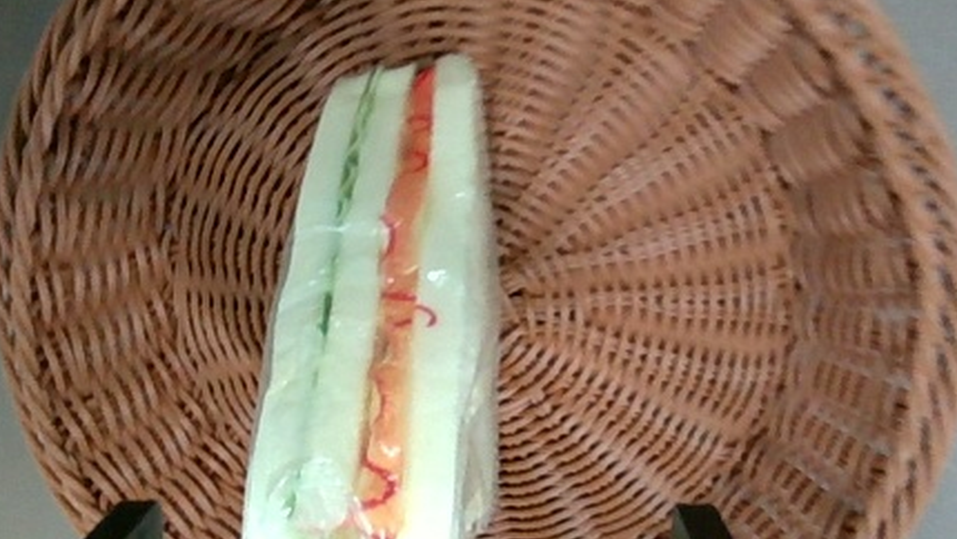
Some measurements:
- the sandwich fingertip range (centimeters): 6.2
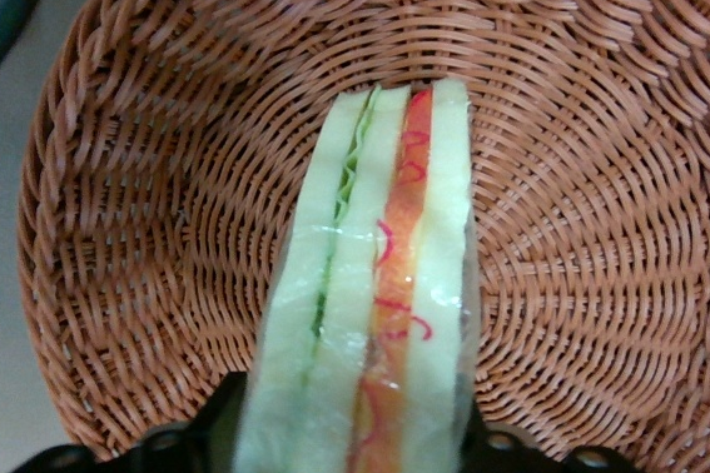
- the round reddish-brown wicker basket near [133, 218] fingertip range (centimeters): 11.2
